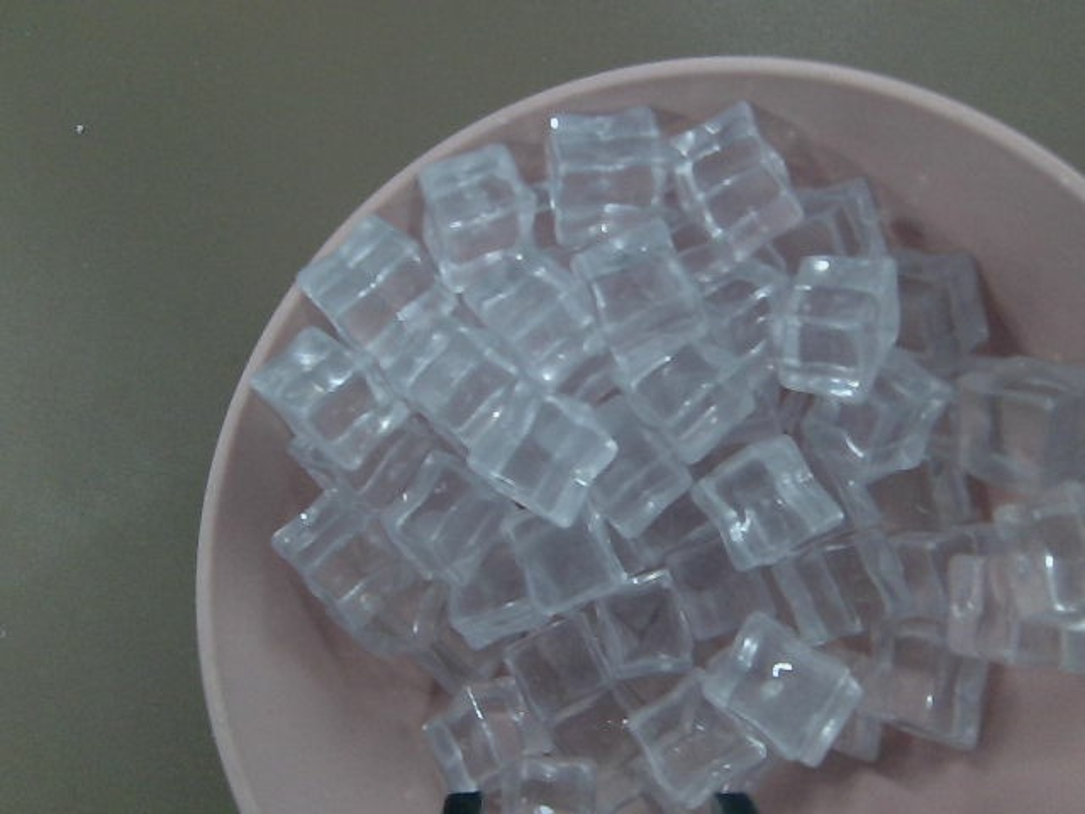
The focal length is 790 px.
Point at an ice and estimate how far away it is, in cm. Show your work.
Location: (763, 499)
Edges: (736, 454), (794, 548)
Span in pixels = √((794 - 736)² + (548 - 454)²) = 110 px
True span ≈ 2.5 cm
Distance from the camera = focal length × true span / span in pixels = 790 × 2.5 / 110 = 18.0 cm
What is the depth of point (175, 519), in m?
0.287
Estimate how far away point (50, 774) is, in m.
0.282
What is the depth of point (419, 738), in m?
0.206
